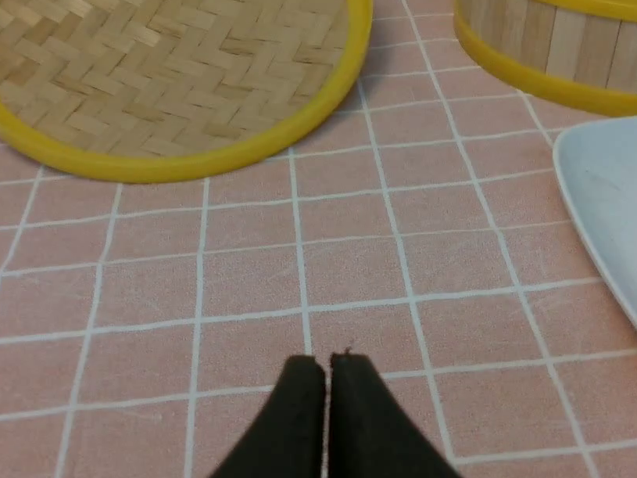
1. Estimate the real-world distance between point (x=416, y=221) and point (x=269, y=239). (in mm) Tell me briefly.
74 millimetres
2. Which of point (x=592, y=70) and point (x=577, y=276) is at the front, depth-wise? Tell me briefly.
Point (x=577, y=276), by the look of it.
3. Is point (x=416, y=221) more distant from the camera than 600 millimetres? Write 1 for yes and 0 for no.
0
